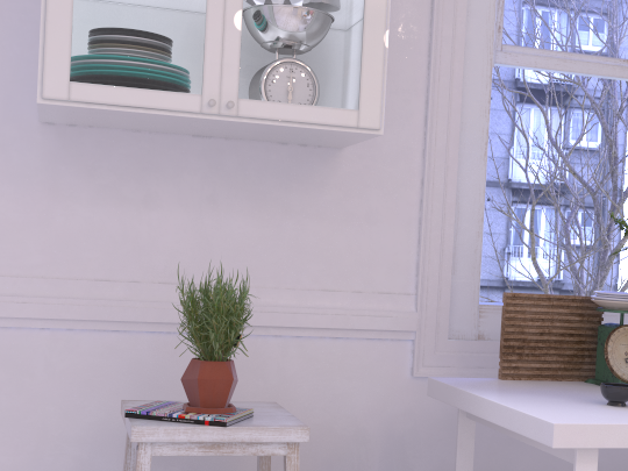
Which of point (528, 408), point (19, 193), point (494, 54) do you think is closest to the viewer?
point (528, 408)

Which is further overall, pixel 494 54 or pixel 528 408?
pixel 494 54

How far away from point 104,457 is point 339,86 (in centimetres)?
118

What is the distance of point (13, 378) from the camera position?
2.74 meters

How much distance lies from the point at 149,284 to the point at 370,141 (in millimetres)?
746

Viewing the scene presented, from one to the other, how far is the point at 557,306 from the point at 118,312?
119cm

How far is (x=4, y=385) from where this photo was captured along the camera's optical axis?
8.98 ft

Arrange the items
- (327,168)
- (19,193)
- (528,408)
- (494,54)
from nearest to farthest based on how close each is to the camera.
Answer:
(528,408), (19,193), (327,168), (494,54)

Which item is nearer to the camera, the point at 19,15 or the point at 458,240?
the point at 19,15

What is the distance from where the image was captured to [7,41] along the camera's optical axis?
9.02 ft

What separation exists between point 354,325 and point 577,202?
2.45m

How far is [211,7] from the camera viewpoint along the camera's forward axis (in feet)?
8.12

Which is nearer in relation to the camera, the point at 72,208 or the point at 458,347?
the point at 72,208

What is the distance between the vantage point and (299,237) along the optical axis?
9.61 ft

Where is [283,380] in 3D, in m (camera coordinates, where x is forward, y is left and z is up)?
(2.91, 0.09, -0.41)

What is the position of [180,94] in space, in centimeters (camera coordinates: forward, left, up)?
(246, 31, 33)

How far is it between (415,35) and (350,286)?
75cm

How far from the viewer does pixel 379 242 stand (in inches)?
117

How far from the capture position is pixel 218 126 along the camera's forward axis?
262 centimetres

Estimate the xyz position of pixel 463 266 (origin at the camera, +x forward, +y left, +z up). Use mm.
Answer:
(3081, -450, -94)

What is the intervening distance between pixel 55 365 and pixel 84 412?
147mm

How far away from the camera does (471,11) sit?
3091 millimetres

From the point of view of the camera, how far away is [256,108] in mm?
2498
